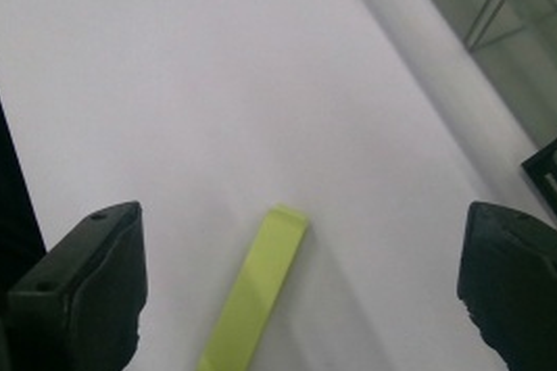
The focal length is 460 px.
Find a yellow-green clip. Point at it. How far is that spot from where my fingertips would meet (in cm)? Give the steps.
Where the fingertips would meet: at (297, 226), depth ≈ 11.2 cm
Yellow-green clip: at (249, 315), depth ≈ 13.1 cm
Ahead = object depth - fingertip depth = 13.1 - 11.2 = 1.9 cm
Right of the fingertips ≈ -1.3 cm
Down from the fingertips ≈ 2.7 cm
Total distance = √(ahead² + right² + down²) = √(1.9² + (-1.3)² + 2.7²) = 3.5 cm
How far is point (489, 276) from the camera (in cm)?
8.4
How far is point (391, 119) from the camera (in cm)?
15.5
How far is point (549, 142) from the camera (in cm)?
14.0
